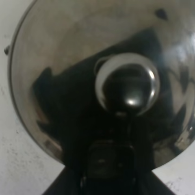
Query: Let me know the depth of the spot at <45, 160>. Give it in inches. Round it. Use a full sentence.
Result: The spot at <45, 160> is at a depth of 10 inches.
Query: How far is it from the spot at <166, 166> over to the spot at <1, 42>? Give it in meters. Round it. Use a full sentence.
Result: Measured point to point, the spot at <166, 166> and the spot at <1, 42> are 0.20 meters apart.
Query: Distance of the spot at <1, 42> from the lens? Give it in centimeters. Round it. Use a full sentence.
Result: The z-distance from the camera to the spot at <1, 42> is 23 centimeters.
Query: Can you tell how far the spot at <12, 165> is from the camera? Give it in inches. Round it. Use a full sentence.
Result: The spot at <12, 165> has a depth from the camera of 10 inches.
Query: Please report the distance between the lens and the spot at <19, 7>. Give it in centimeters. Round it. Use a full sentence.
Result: In camera coordinates, the spot at <19, 7> has a depth of 23 centimeters.
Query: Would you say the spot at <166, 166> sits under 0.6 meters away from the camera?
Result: yes
